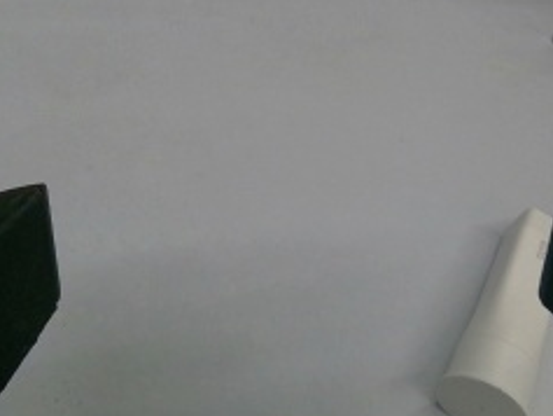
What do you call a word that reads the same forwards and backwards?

A palindrome

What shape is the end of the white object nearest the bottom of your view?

It is rounded, like the end of a tube.

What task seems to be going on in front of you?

Possibly reaching for the white object

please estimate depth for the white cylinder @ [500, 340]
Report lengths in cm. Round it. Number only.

16

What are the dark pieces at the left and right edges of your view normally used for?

Gripping and holding objects

